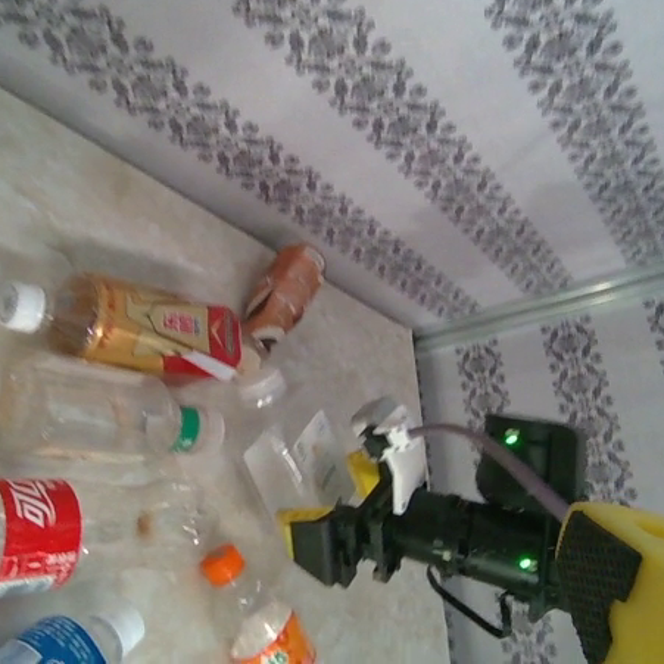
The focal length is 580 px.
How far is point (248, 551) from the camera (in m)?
0.506
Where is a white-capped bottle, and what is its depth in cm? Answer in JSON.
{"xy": [105, 635], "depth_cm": 33.6}
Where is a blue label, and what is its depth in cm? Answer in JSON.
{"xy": [62, 642], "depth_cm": 30.8}
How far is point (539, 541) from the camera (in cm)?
39.3
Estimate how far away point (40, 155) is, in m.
0.449
